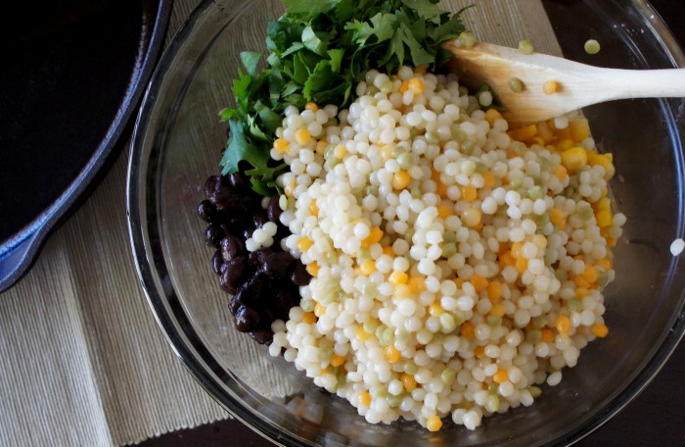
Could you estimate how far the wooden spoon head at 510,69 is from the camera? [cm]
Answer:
48.1
